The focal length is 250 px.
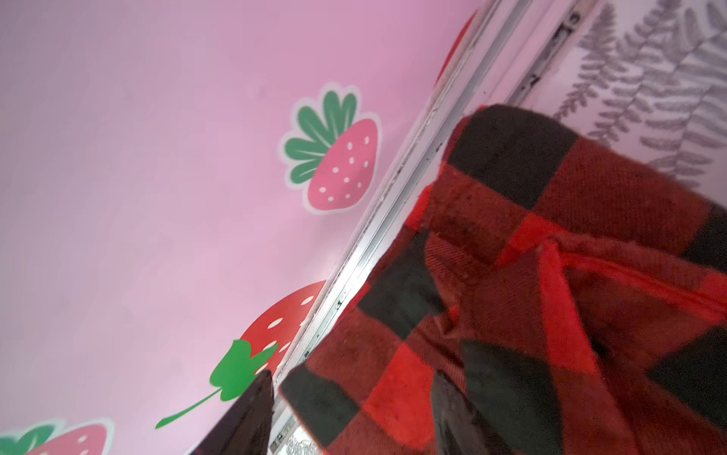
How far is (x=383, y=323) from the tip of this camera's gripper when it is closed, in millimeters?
36

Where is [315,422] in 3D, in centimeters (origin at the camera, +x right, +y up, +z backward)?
(-2.0, -8.9, -13.1)

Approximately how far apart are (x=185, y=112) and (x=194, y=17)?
2.7cm

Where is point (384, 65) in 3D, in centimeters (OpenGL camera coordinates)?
(1.6, 8.5, -13.5)

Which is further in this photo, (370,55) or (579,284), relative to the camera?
(370,55)

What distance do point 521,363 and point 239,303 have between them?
16.5cm

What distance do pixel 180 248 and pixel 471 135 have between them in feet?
0.46

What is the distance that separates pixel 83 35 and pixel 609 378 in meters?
0.17

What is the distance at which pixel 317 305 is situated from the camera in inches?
10.77

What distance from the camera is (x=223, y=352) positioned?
204 mm

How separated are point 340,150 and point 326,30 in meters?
0.06

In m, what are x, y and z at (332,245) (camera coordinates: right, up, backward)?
(-0.019, -0.007, -0.217)

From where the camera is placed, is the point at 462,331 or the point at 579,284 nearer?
the point at 579,284

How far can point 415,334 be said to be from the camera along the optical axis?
0.12m

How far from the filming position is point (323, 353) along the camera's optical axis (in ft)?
0.44

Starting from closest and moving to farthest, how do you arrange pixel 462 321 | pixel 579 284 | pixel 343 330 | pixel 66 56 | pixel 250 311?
1. pixel 66 56
2. pixel 579 284
3. pixel 462 321
4. pixel 343 330
5. pixel 250 311

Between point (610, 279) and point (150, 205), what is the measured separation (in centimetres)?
16.2

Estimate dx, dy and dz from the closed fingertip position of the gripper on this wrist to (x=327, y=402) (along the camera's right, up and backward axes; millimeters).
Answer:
(-13, -28, -35)

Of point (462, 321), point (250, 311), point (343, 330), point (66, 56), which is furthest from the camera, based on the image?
point (250, 311)

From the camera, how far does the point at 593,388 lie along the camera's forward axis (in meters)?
0.08

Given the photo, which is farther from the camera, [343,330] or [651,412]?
[343,330]

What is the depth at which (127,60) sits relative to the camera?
0.231 feet

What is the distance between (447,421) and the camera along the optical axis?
0.08 m

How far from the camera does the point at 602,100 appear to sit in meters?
0.11

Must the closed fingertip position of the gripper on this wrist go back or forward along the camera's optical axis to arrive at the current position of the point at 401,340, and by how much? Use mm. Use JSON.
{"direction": "forward", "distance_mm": 28}

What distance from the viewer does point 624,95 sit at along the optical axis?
0.10 m

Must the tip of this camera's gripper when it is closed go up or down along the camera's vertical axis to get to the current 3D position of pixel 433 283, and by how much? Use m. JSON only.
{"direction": "up", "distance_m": 0.031}
